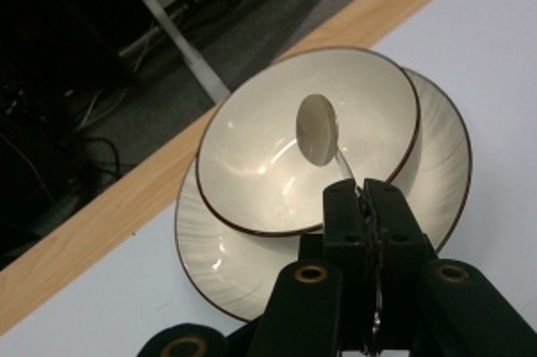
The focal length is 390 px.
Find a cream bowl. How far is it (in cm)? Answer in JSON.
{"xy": [261, 186], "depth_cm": 22.3}
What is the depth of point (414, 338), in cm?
8.1
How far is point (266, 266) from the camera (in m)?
0.22
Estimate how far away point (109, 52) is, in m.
1.33
